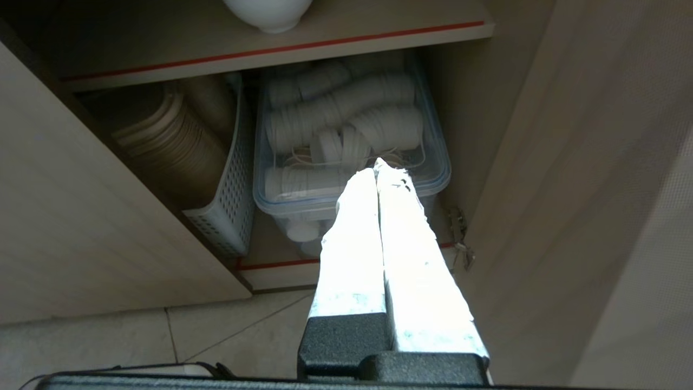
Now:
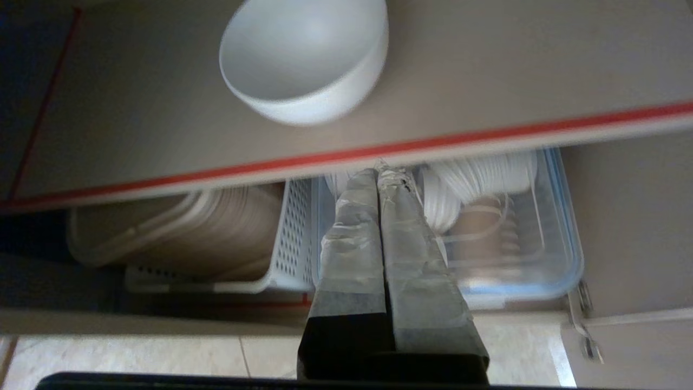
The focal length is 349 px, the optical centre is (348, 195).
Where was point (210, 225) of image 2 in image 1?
[167, 150]
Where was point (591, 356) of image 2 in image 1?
[467, 267]
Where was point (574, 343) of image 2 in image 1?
[461, 269]
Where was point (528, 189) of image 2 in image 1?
[420, 144]
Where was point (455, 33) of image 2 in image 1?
out of view
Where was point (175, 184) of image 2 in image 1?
[161, 69]
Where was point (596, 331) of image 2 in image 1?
[470, 238]
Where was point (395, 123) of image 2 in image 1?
[322, 34]
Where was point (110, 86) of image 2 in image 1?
[103, 20]
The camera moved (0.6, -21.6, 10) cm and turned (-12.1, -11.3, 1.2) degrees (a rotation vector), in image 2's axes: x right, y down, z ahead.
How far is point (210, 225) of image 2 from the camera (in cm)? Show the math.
Same point in image 1: (167, 150)
Lens distortion: small
With the camera's turn undone = (167, 150) rotated by (12.1, 11.3, -1.2) degrees = (239, 81)
Parallax in y = 81 - 225 = -144 px
Pixels from centre = 81 - 195 = -114 px
Depth = (focal length * move down - pixels from centre * move ahead) / parallax = (349 * (-21.6) - (-114) * 10) / (-144) = (-7538.4 - (-1140)) / (-144) = -6398.4 / (-144) = 44.4 cm
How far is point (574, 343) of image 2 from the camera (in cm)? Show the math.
Same point in image 1: (461, 269)
Lens distortion: small
With the camera's turn undone = (461, 269) rotated by (12.1, 11.3, -1.2) degrees = (541, 194)
Parallax in y = 194 - 343 = -149 px
Pixels from centre = 194 - 195 = -1 px
Depth = (focal length * move down - pixels from centre * move ahead) / parallax = (349 * (-21.6) - (-1) * 10) / (-149) = (-7538.4 - (-10)) / (-149) = -7528.4 / (-149) = 50.5 cm
